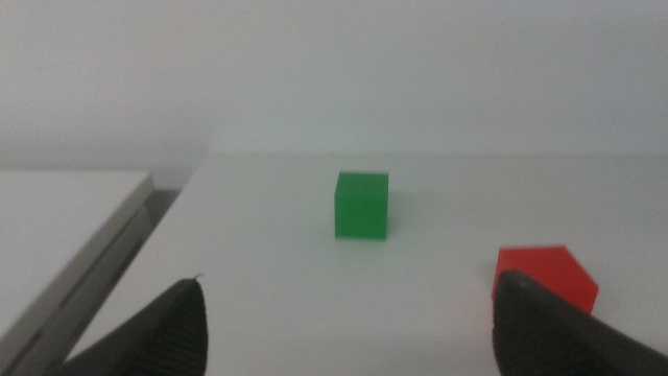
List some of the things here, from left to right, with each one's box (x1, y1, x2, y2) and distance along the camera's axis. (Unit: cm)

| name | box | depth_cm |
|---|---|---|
| green block | [335, 172, 388, 239] | 45.3 |
| red block | [493, 245, 598, 313] | 35.9 |

